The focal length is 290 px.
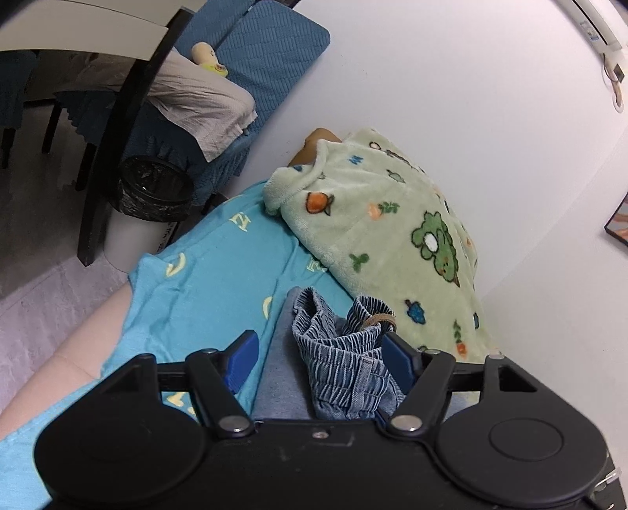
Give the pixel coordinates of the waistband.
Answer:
(345, 349)

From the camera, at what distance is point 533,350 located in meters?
0.825

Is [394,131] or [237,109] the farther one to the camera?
[394,131]

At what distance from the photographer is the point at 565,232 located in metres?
0.938

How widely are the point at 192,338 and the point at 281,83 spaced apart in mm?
926

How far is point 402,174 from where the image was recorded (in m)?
0.718

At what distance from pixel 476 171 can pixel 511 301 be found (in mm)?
573

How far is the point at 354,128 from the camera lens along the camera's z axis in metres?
0.980

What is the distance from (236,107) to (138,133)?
0.968 ft

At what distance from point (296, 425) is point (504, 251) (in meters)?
1.354

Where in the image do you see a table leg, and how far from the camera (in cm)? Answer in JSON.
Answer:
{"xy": [118, 141], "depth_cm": 43.3}

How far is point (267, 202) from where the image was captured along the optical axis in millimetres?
538

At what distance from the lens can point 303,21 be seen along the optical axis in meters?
0.748

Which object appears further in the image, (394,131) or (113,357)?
(394,131)

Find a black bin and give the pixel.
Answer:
(153,188)

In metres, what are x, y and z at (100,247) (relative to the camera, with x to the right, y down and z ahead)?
(-0.612, -0.061, 0.637)

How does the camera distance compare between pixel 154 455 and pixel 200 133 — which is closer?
pixel 154 455

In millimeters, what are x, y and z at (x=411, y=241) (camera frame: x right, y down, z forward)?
(190, -60, 596)

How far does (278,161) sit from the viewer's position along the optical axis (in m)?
1.065

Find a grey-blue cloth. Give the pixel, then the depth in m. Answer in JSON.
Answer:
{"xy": [279, 377], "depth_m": 0.286}

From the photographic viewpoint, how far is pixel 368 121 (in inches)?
37.86
